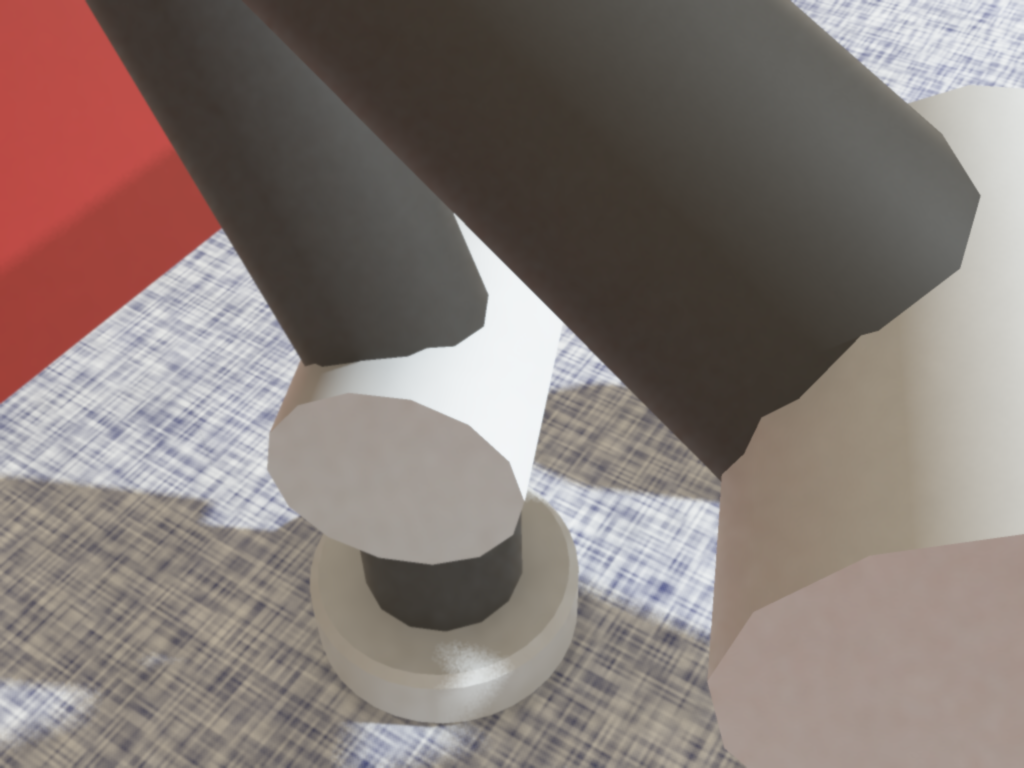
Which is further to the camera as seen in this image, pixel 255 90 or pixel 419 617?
pixel 419 617

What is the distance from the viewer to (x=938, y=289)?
6.60 inches

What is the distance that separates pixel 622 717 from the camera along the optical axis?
19.08 inches

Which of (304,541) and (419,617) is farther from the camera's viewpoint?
(304,541)

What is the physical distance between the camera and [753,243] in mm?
173

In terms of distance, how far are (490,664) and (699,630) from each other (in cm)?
10.2

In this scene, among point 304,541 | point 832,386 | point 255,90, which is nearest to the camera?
point 832,386

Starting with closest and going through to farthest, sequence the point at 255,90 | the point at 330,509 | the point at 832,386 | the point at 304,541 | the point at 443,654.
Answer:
the point at 832,386
the point at 255,90
the point at 330,509
the point at 443,654
the point at 304,541

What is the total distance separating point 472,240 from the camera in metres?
0.409

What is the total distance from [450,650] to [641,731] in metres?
0.086

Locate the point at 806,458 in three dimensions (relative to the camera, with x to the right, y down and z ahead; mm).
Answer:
(41, 10, 163)

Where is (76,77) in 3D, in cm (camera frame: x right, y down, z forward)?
(-72.2, -50.8, 196.3)

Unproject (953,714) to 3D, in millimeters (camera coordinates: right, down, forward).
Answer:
(61, 46, 164)

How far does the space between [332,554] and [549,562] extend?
0.301 ft

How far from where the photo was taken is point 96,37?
2051mm

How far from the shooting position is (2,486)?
57.5cm

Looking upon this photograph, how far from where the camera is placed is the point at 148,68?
11.98 inches

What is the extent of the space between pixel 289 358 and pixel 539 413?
0.870 ft

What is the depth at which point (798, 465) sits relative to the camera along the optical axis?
0.164 m

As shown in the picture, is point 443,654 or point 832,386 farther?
point 443,654

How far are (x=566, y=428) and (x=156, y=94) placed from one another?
0.323 meters

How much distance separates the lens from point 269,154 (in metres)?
0.317

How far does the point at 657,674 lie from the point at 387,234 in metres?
0.247
